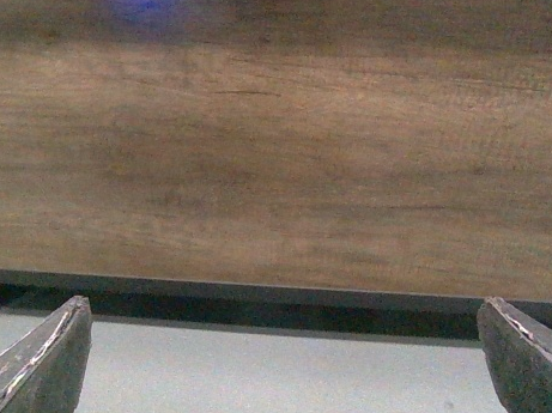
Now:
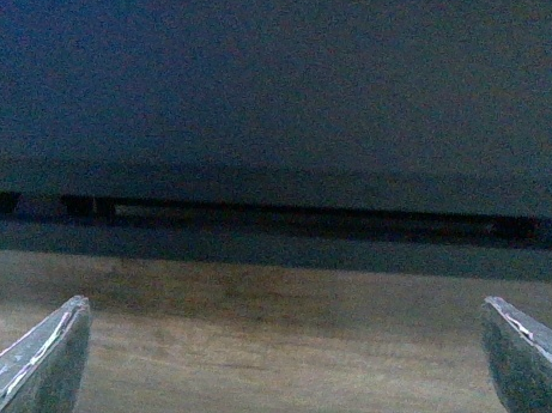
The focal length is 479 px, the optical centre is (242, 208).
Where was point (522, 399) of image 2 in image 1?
on the gripper
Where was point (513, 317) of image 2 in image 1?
on the gripper
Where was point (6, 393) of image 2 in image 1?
on the gripper
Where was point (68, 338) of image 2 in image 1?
on the gripper
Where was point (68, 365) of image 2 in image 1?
on the gripper
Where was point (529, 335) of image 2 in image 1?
on the gripper
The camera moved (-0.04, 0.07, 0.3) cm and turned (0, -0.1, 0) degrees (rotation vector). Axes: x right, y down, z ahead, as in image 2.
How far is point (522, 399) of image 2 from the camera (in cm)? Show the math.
Match in image 1: it moves with the camera, so can't triangulate
Estimated depth ≈ 8.7 cm
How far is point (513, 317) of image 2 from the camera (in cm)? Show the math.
Match in image 1: it moves with the camera, so can't triangulate
Estimated depth ≈ 9.0 cm
